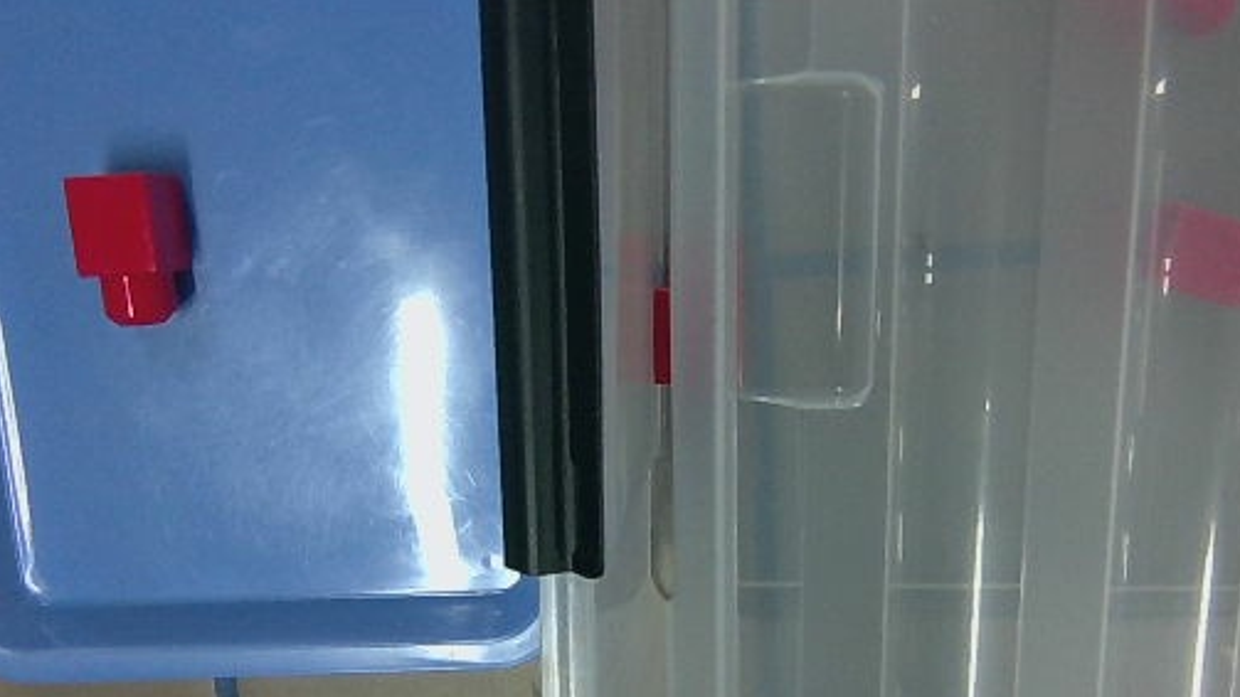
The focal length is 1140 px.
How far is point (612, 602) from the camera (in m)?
0.330
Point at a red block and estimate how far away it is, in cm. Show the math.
Position in the image: (126, 217)
Opposite edges: (123, 173), (137, 323)
Apparent size = √((137 − 123)² + (323 − 173)²) = 151 px
Physical size ≈ 5.7 cm
Depth = focal length × physical size ÷ apparent size = 1140 × 5.7 ÷ 151 = 43.0 cm
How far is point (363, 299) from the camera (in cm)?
47.0
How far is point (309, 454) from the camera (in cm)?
48.2
